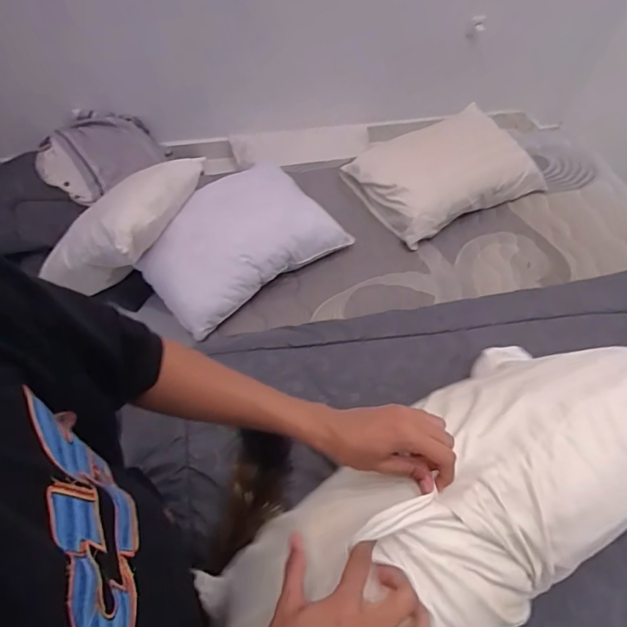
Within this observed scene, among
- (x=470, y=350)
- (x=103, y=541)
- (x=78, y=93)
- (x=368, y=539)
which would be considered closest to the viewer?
(x=103, y=541)

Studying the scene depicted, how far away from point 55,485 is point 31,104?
5.176ft

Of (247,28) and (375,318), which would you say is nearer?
(375,318)

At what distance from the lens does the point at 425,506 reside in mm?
415

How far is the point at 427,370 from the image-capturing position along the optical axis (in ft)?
2.96

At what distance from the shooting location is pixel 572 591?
730mm

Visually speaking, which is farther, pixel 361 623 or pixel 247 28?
pixel 247 28

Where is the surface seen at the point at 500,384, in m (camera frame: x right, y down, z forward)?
(0.223, 0.085, 0.552)

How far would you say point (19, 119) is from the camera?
4.829ft

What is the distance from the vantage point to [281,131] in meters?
1.95

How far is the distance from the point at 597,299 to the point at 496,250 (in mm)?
501

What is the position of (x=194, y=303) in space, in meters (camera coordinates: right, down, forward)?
(-0.324, -0.027, 1.258)

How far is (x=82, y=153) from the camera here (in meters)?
1.51

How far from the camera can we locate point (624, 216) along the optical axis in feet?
5.16

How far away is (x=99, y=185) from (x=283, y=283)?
0.70m

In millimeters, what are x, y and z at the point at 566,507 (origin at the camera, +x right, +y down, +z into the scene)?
(232, 178, 423)

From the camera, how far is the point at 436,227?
1486mm

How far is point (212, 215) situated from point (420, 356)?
2.363 ft

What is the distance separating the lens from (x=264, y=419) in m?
0.45

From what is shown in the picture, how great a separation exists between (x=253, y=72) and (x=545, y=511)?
5.125 feet

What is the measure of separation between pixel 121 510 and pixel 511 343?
0.85 m

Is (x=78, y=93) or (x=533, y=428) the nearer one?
(x=533, y=428)

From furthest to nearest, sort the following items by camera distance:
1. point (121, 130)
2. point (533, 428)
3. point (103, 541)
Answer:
point (121, 130) > point (533, 428) > point (103, 541)
